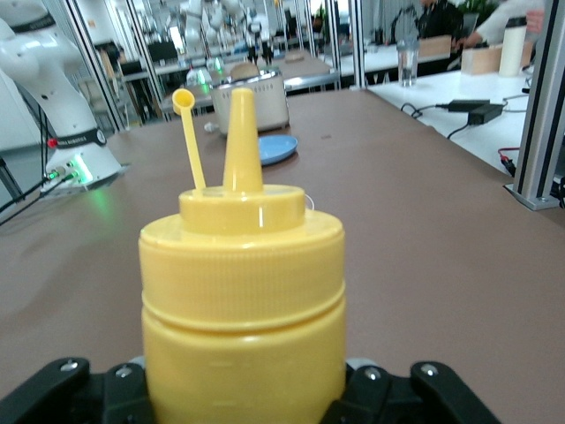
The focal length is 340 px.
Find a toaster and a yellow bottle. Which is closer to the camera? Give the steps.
Toaster: pixel (267, 84), depth ≈ 110.9 cm
Yellow bottle: pixel (244, 314), depth ≈ 7.6 cm
Compare the depths: 7.6 < 110.9
Closer: yellow bottle
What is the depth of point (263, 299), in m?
0.076
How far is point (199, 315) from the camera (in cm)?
7.6
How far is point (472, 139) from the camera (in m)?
0.849
